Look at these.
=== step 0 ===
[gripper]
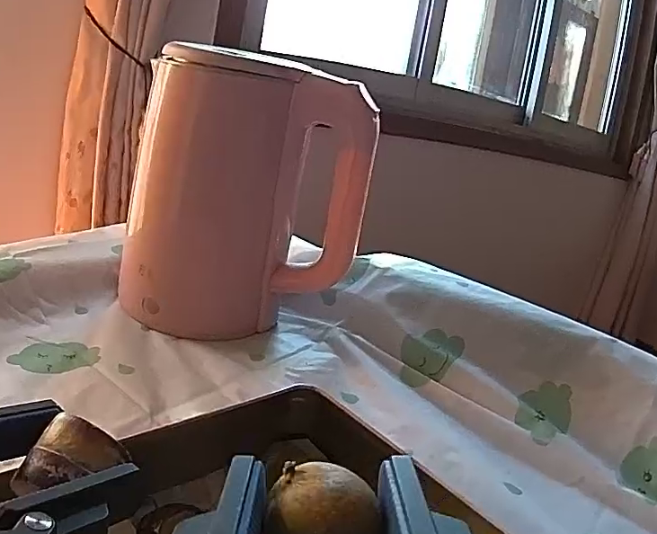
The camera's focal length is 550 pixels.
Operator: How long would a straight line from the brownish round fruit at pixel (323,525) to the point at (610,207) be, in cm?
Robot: 232.5 cm.
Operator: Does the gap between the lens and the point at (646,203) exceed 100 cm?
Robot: Yes.
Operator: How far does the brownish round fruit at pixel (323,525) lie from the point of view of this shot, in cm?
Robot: 9.9 cm.
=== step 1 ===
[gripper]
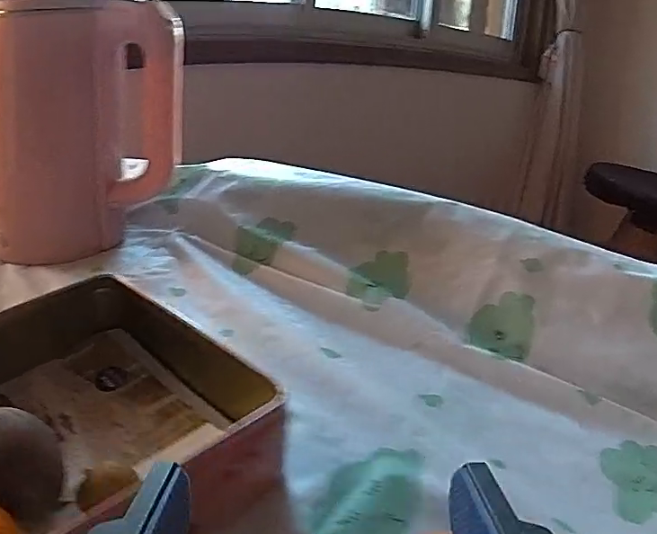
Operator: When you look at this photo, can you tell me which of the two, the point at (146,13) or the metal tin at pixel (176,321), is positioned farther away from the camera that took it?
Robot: The point at (146,13).
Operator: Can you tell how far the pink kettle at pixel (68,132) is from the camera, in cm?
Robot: 38.1 cm.
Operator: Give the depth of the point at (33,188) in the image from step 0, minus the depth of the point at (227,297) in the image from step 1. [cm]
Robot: 58.0 cm.
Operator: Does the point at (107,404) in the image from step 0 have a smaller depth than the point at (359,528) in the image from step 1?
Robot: No.
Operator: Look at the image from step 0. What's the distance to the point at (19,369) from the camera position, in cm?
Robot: 32.8 cm.
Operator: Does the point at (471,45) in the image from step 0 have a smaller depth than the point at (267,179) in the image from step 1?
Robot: No.
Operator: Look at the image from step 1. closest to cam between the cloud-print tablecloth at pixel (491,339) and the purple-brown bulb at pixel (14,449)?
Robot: The purple-brown bulb.
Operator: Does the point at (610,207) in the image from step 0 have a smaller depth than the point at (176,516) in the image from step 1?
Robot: No.
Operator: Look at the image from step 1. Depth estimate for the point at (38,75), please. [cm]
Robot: 35.5 cm.
